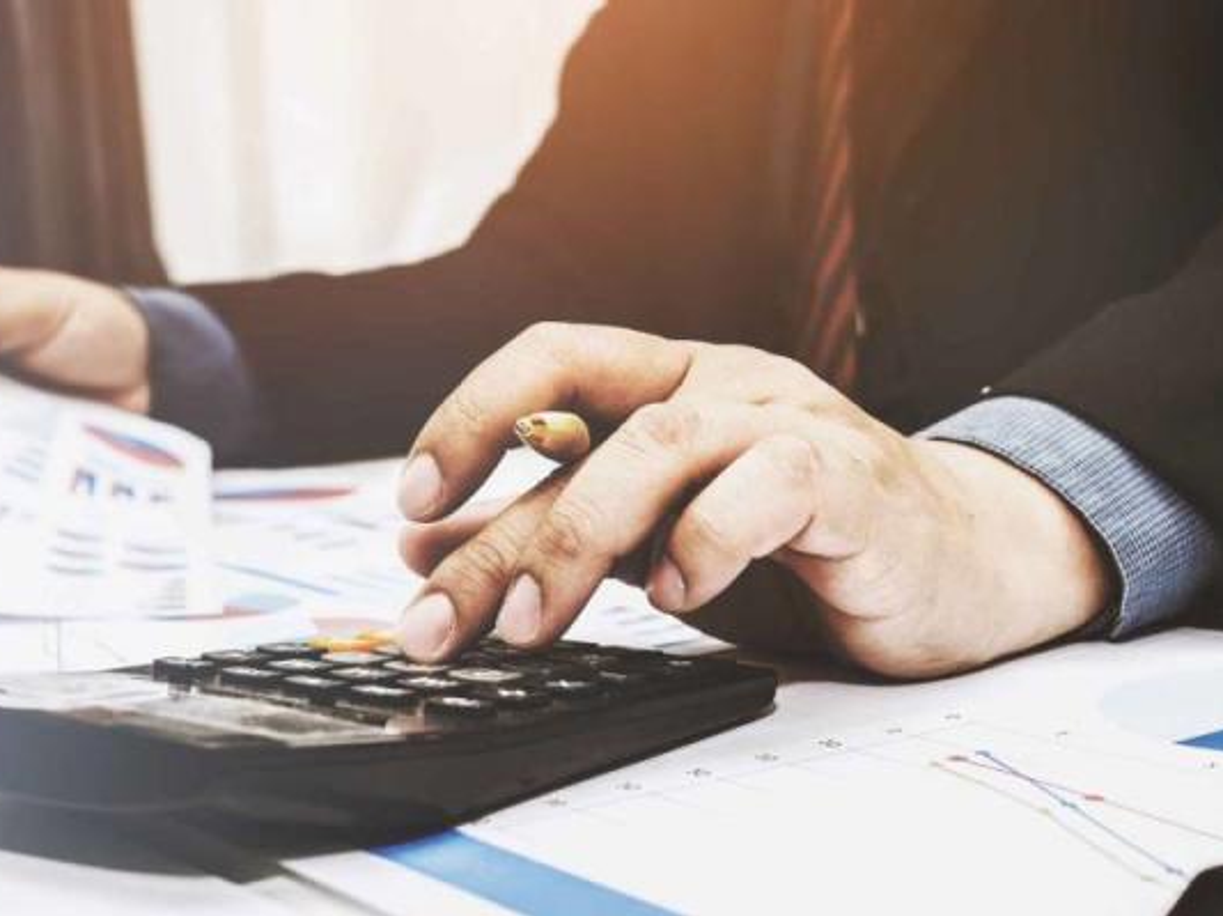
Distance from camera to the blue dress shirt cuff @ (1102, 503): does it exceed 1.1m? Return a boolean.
False
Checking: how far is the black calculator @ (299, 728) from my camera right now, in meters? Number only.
0.389
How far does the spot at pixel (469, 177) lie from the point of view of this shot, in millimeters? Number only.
659
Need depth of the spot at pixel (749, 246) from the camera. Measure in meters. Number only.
0.646
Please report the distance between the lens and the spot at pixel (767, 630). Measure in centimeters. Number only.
53.8
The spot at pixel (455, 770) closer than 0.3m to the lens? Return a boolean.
False
